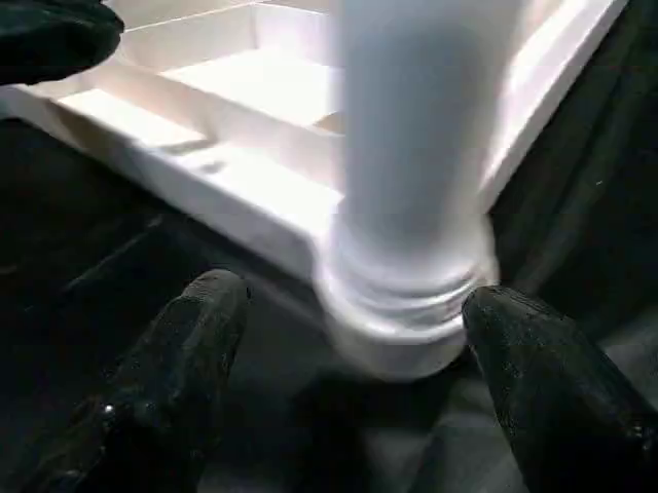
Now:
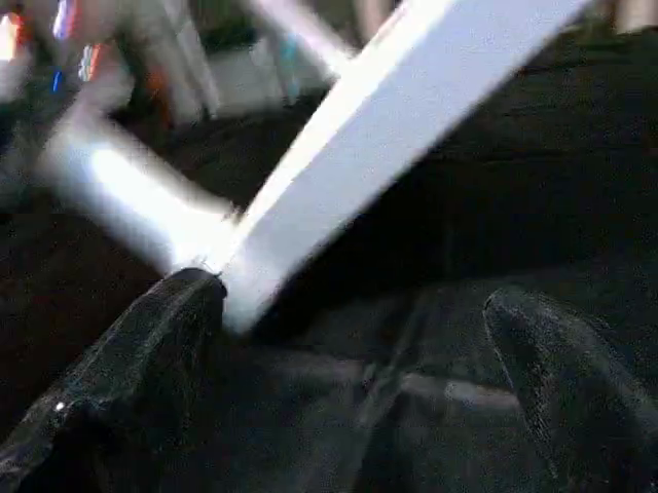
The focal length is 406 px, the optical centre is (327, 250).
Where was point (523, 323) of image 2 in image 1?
on the gripper
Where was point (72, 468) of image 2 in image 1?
on the gripper
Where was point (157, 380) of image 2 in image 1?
on the gripper
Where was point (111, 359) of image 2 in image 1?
on the gripper
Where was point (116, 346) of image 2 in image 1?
on the gripper
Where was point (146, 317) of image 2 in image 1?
on the gripper
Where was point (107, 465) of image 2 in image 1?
on the gripper
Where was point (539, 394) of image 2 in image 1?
on the gripper
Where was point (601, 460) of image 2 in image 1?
on the gripper
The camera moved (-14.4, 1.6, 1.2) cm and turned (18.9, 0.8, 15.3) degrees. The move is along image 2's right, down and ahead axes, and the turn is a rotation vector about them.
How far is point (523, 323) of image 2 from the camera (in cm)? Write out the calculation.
In image 1: it moves with the camera, so can't triangulate
Depth by eye ~ 8.1 cm
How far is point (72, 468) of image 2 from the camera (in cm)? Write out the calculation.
In image 1: it moves with the camera, so can't triangulate
Depth by eye ~ 5.2 cm
